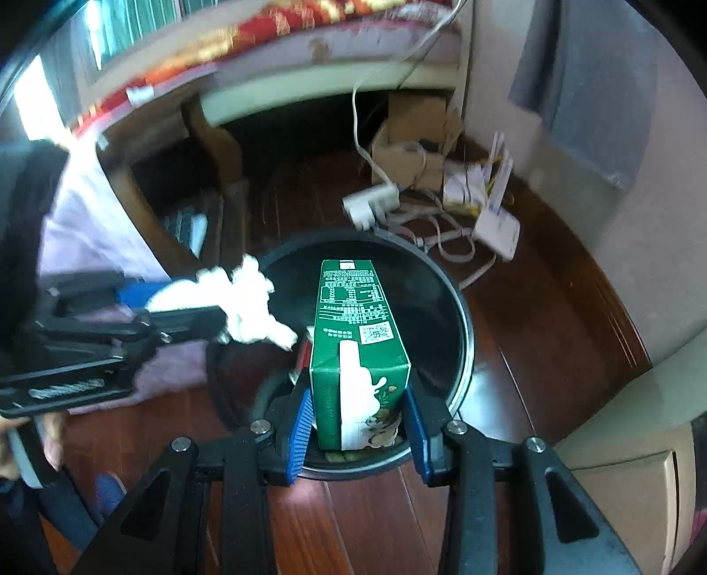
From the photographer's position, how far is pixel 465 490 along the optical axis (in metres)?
0.049

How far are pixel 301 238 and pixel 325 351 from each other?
21.1 cm

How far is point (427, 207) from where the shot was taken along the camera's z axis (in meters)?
0.654

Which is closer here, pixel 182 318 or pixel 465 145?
pixel 182 318

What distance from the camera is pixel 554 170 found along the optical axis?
1.596 ft

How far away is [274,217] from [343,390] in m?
0.686

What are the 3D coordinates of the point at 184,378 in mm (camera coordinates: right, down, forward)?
(-311, 132, 406)

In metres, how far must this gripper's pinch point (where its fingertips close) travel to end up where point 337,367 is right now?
0.036

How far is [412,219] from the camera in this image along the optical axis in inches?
25.08

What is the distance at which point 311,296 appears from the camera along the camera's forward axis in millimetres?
354

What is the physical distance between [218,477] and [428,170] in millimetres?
752

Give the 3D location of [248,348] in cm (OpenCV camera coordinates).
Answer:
(-12.3, 5.0, 28.9)

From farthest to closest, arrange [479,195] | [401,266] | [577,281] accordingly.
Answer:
1. [479,195]
2. [577,281]
3. [401,266]

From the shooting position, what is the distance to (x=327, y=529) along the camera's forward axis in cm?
31.6

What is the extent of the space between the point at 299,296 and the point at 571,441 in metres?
0.500

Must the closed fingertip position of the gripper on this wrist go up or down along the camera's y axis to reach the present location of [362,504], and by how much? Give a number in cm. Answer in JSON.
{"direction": "down", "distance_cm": 27.3}

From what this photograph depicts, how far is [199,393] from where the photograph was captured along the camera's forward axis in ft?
1.461

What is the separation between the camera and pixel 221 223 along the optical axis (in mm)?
569

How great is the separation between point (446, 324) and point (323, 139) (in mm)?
819

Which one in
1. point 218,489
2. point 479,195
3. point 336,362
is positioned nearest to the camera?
point 336,362

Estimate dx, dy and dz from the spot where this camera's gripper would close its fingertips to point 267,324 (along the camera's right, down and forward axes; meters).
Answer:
(-0.054, -0.025, 0.024)

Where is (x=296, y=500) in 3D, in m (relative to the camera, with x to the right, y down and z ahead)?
(-0.097, 0.313, 0.345)

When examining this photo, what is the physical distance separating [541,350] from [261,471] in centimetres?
55.0

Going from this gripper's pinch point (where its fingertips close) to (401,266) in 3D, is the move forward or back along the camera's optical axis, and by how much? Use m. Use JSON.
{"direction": "forward", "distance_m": 0.158}

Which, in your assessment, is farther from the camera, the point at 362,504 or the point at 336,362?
the point at 362,504

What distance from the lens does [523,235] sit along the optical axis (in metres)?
0.607

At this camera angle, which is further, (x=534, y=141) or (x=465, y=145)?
(x=465, y=145)
